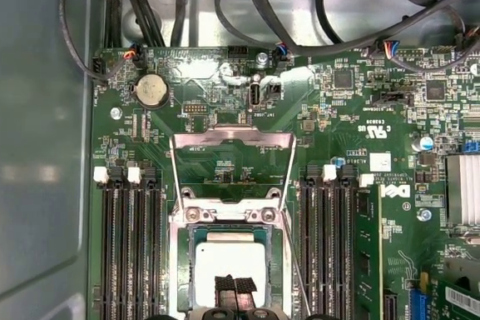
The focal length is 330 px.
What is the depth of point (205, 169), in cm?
21.0
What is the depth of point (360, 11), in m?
0.226
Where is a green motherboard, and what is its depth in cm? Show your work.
Position in the image: (345, 147)
Endpoints: (91, 194), (448, 204)
Size in pixels = √((448 − 91)² + (204 − 194)²) = 357 px
True size ≈ 22.4 cm
Depth = focal length × true size ÷ size in pixels = 330 × 22.4 ÷ 357 = 20.7 cm
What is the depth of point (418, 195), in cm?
20.4
